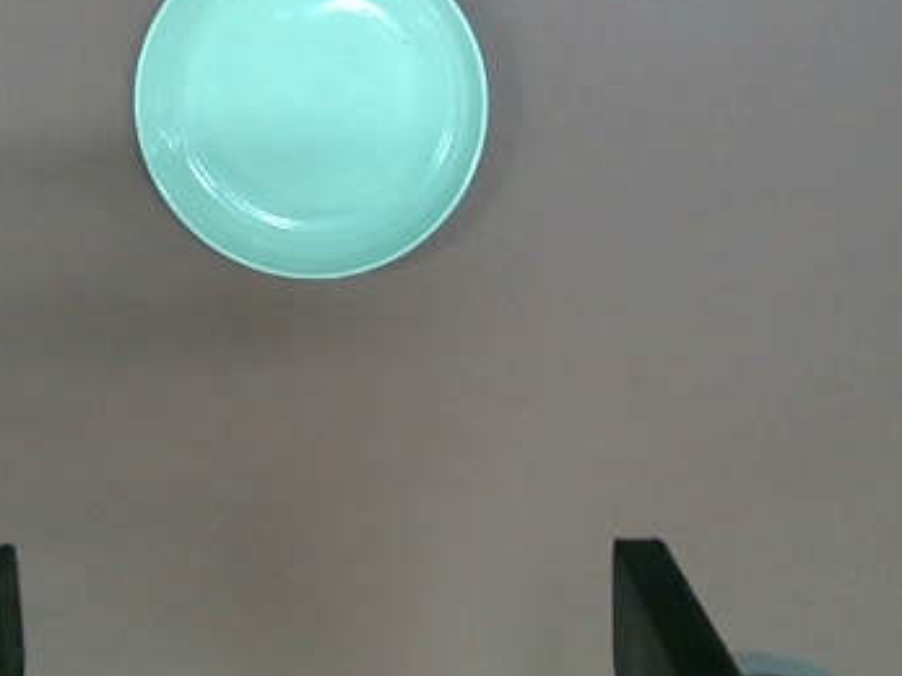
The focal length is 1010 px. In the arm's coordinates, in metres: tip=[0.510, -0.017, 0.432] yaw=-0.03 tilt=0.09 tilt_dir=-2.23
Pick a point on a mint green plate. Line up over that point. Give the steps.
Mint green plate: at (310, 79)
Going straight down, the gripper lands at: (394, 157)
Offset right in the image ≈ -0.047 m
Offset up in the image ≈ 0.047 m
Image right, in the arm's axes = (cos(yaw), sin(yaw)) = (cos(-0.03), sin(-0.03)) = (1.000, -0.030)
Image up, in the arm's axes = (-sin(yaw), cos(yaw)) = (0.030, 1.000)
Move = offset right · image right + offset up · image up = -0.047 · (1.000, -0.030) + 0.047 · (0.030, 1.000) = (-0.046, 0.048) m
Goal = tip + move = (0.510, -0.017) + (-0.046, 0.048) = (0.464, 0.031) m
Length of the move = √((-0.046)² + 0.048²) = 0.066 m
Lined up before moving (within 0.02 m)? 0.066 ≥ 0.02, so no
